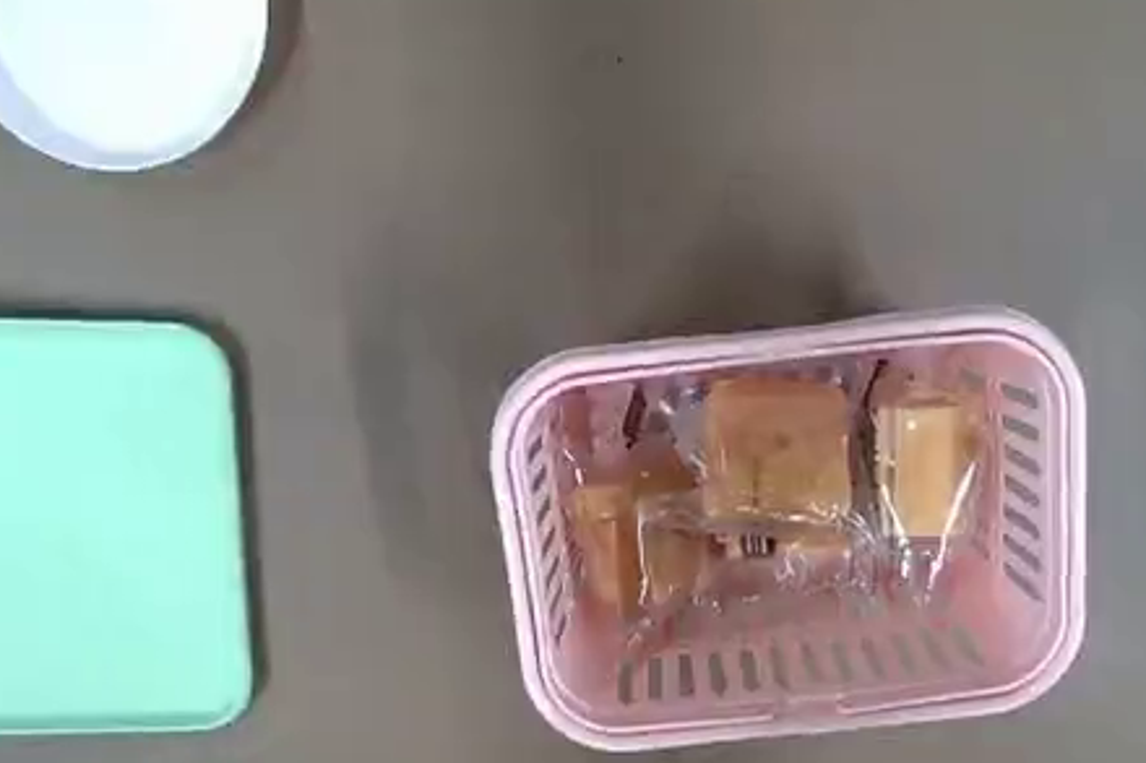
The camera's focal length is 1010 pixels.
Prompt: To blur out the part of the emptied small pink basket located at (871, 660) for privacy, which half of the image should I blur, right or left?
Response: Right

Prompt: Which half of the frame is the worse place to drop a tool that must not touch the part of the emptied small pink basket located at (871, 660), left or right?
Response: Right

